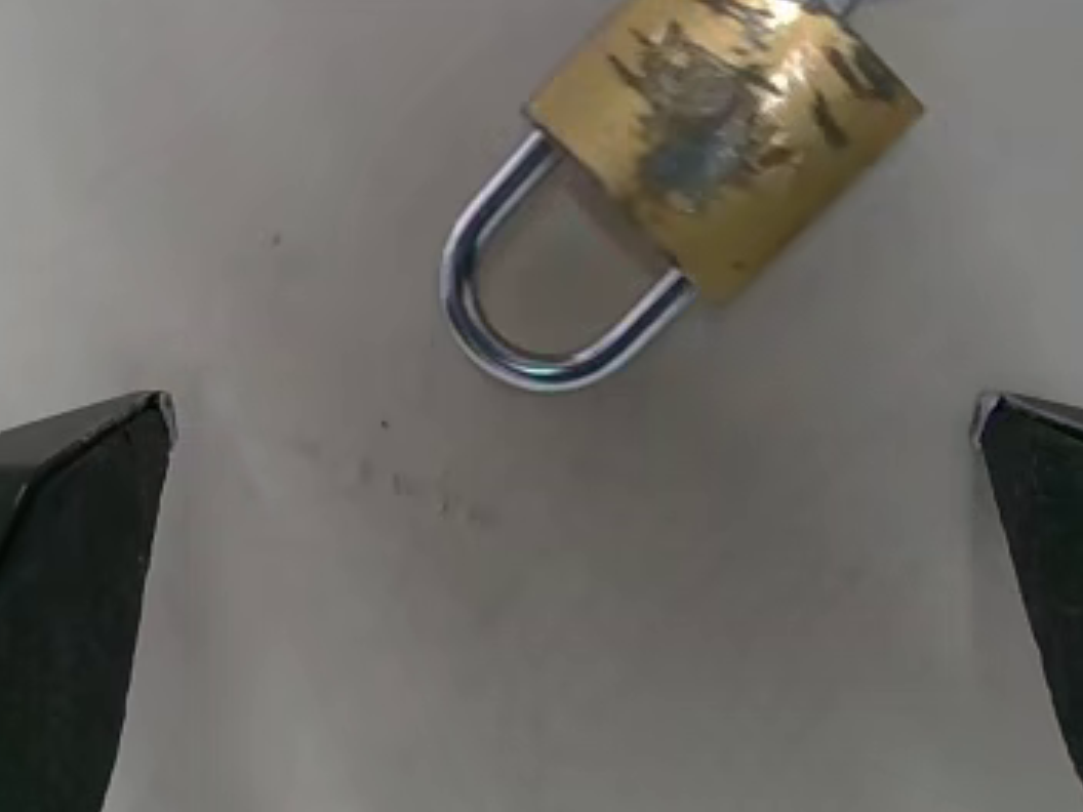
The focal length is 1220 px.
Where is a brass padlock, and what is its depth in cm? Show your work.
Pixel: (721, 109)
Endpoints: (625, 3), (827, 205)
Apparent size = √((827 − 625)² + (205 − 3)²) = 286 px
True size ≈ 2.3 cm
Distance = focal length × true size / apparent size = 1220 × 2.3 / 286 = 9.8 cm
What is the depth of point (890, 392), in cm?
10.5
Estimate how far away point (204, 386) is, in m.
0.11
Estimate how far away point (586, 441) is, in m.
0.11
